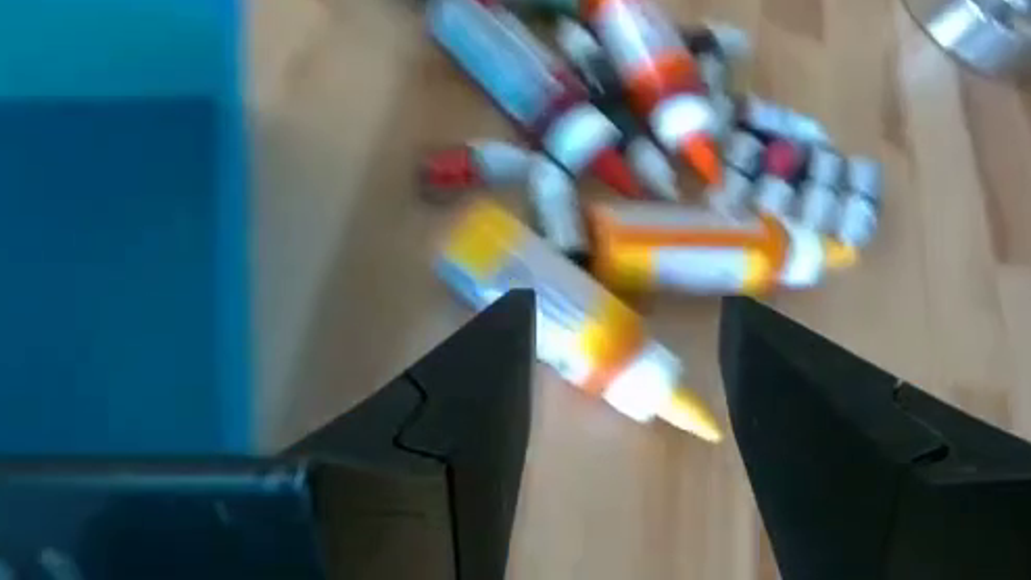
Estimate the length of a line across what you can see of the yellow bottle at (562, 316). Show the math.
Real size ≈ 12.5 cm
Endpoints: (449, 225), (717, 442)
Apparent size = √((717 − 449)² + (442 − 225)²) = 345 px
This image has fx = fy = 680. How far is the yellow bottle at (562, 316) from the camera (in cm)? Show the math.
Distance = focal length × real size ÷ apparent size = 680 × 12.5 ÷ 345 = 24.6 cm
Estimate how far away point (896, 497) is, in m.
0.060
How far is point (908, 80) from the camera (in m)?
0.402
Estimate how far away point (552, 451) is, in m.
0.245
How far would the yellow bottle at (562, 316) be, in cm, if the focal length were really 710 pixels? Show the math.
Distance = focal length × real size ÷ apparent size = 710 × 12.5 ÷ 345 = 25.7 cm
